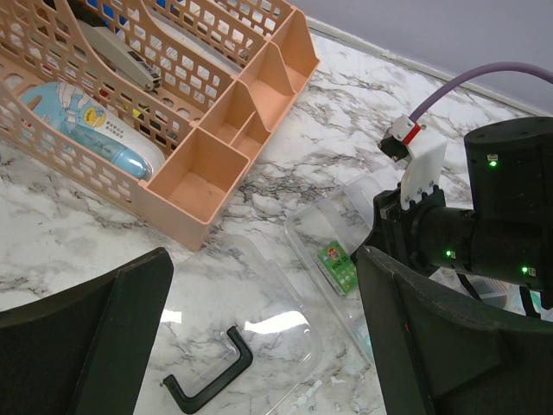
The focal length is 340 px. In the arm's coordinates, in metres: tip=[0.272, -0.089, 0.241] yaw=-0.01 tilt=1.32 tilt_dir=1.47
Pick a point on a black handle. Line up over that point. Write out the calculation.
Black handle: pixel (213, 386)
Where the gripper would land: (202, 320)
Offset right in the image ~ 0.013 m
Offset up in the image ~ -0.061 m
Image right, in the arm's axes = (cos(yaw), sin(yaw)) = (cos(-0.01), sin(-0.01)) = (1.000, -0.010)
Image up, in the arm's axes = (-sin(yaw), cos(yaw)) = (0.010, 1.000)
Move = offset right * image right + offset up * image up = 0.013 * (1.000, -0.010) + (-0.061) * (0.010, 1.000) = (0.012, -0.061) m
Target = tip + move = (0.272, -0.089) + (0.012, -0.061) = (0.284, -0.150) m
Length of the move = sqrt(0.012**2 + (-0.061)**2) = 0.062 m
Lined up to begin with (within 0.02 m)? 0.062 >= 0.02, so no
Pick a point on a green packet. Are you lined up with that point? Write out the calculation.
Green packet: pixel (334, 263)
Where the gripper would land: (202, 320)
Offset right in the image ~ 0.145 m
Offset up in the image ~ 0.065 m
Image right, in the arm's axes = (cos(yaw), sin(yaw)) = (cos(-0.01), sin(-0.01)) = (1.000, -0.010)
Image up, in the arm's axes = (-sin(yaw), cos(yaw)) = (0.010, 1.000)
Move = offset right * image right + offset up * image up = 0.145 * (1.000, -0.010) + 0.065 * (0.010, 1.000) = (0.146, 0.064) m
Target = tip + move = (0.272, -0.089) + (0.146, 0.064) = (0.418, -0.025) m
Length of the move = sqrt(0.146**2 + 0.064**2) = 0.159 m
Lined up (within 0.02 m)? 0.159 >= 0.02, so no
